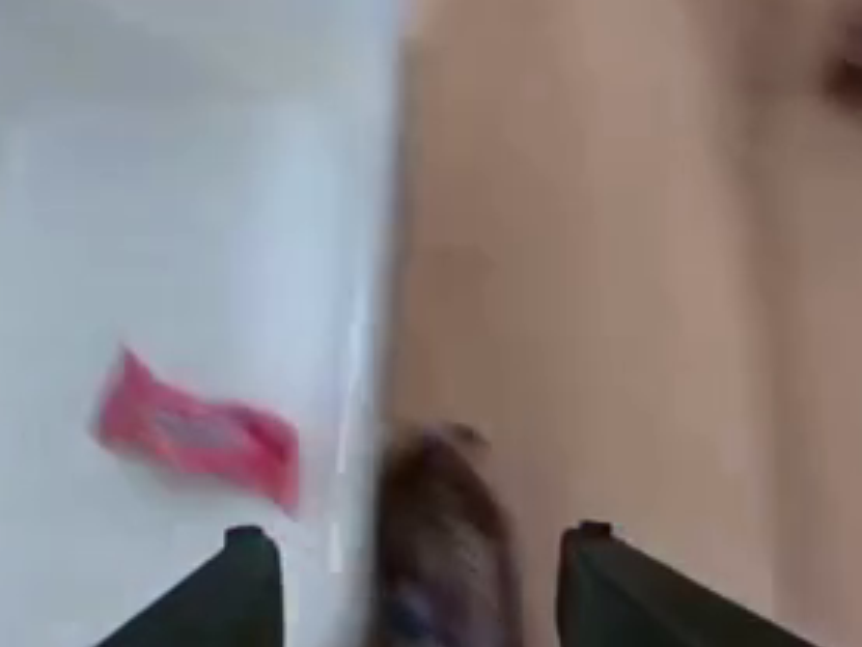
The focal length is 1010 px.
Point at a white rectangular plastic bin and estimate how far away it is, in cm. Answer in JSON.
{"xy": [70, 181], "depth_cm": 30.0}
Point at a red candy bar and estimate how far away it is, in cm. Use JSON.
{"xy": [210, 437], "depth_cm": 25.3}
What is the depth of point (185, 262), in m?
0.286
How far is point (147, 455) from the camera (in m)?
0.256
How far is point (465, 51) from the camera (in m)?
0.309
